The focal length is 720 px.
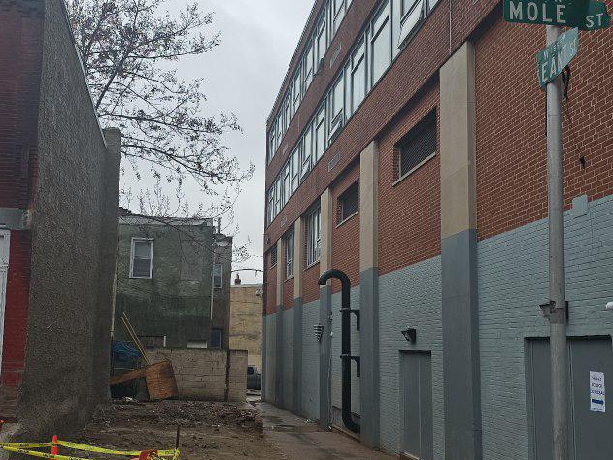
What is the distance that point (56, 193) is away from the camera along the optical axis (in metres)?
12.7

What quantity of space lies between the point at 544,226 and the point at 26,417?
8243 mm

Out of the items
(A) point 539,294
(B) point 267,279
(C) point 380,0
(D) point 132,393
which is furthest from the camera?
(B) point 267,279

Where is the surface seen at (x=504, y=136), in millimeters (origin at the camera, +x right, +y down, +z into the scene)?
(3065, -1450, 11572)

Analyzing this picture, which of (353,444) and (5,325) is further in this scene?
(353,444)

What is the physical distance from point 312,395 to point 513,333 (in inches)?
632

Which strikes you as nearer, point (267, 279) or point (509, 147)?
point (509, 147)

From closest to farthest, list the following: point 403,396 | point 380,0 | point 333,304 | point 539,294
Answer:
point 539,294, point 403,396, point 380,0, point 333,304

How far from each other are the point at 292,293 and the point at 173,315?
296 inches

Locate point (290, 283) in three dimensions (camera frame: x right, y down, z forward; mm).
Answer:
(-725, 2423, 32023)

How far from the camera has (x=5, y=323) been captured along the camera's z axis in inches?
413

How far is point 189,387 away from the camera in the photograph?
30147mm

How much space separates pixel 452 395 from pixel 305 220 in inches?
661

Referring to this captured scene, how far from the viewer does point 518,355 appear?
1073cm

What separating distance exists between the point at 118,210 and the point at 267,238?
712 inches

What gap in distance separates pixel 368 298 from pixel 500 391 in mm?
7068

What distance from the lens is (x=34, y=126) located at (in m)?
11.2

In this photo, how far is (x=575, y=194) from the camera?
30.4 ft

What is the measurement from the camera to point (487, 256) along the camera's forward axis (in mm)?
11945

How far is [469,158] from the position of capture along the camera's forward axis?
12555 millimetres

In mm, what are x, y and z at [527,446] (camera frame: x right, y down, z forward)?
(3086, 3066, 10313)

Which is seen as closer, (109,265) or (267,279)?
(109,265)

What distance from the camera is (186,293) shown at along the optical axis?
35.7 metres
